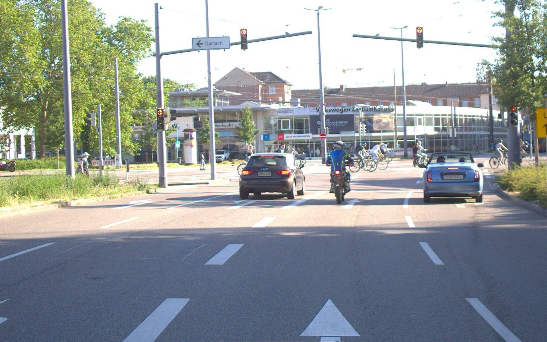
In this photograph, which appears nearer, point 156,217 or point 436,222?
point 436,222

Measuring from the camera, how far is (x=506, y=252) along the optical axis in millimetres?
14563

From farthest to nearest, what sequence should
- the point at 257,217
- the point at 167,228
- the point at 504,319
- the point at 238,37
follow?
the point at 238,37 → the point at 257,217 → the point at 167,228 → the point at 504,319

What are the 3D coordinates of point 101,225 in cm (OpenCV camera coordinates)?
(-342, 117, 1965)

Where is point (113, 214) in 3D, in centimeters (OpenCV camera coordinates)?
(-377, 110, 2329)

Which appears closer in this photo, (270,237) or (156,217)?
(270,237)

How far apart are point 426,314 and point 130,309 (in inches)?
113

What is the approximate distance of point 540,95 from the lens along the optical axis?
1122 inches

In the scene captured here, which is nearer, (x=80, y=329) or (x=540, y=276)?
(x=80, y=329)

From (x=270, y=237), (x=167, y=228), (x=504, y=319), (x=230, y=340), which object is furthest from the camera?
(x=167, y=228)

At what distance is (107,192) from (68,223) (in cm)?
1056

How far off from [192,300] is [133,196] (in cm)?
2159

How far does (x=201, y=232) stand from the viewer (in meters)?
18.3

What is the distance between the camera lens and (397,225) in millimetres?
19698

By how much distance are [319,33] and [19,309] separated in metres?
29.9

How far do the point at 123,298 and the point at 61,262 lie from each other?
3393 millimetres

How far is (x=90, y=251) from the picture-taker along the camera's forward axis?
15.0 metres

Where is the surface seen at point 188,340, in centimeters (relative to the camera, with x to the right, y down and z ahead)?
(-68, 141, 799)

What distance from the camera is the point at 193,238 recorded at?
17.0m

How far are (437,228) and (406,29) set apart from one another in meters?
20.8

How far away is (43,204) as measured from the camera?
2496 cm

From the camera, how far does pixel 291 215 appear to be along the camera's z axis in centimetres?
2280

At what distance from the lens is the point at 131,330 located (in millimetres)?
8418
